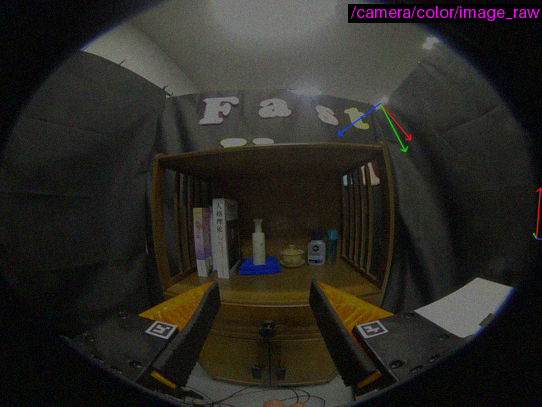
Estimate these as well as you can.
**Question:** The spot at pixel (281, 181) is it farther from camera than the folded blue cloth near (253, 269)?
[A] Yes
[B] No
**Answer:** A

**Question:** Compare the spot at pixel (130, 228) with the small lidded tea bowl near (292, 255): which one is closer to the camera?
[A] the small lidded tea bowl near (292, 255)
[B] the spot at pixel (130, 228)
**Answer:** A

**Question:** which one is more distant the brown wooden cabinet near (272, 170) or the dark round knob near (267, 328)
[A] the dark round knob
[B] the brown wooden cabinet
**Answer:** B

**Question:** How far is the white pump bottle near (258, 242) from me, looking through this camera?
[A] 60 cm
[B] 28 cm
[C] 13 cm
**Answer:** A

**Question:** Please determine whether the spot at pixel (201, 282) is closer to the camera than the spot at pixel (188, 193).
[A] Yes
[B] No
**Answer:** A

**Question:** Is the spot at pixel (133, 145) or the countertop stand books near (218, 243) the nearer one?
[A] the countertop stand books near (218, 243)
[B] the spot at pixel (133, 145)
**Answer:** A

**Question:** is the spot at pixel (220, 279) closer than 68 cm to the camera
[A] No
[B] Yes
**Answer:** B

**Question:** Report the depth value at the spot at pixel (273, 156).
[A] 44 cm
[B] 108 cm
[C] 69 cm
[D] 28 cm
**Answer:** A

